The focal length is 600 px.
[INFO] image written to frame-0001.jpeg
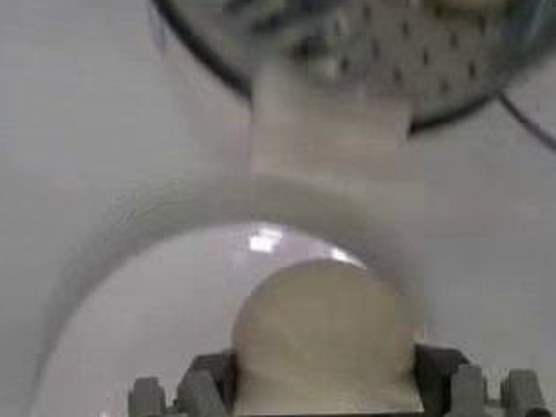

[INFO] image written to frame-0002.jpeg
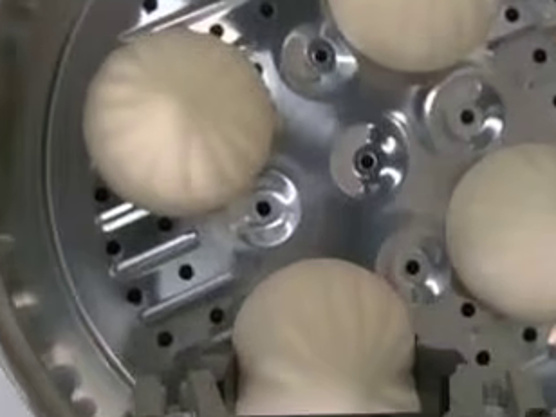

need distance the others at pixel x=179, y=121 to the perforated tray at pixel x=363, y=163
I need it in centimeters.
8.6 centimetres
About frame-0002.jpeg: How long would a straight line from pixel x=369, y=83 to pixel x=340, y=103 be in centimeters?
1.6 centimetres
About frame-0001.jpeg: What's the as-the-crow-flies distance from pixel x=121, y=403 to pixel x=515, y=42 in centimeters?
38.7 centimetres
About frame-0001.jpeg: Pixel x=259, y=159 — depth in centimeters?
32.2 centimetres
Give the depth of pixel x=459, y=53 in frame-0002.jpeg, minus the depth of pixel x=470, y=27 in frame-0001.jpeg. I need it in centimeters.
-14.7 centimetres
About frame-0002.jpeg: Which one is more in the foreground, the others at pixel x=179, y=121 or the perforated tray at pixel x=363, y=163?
the others
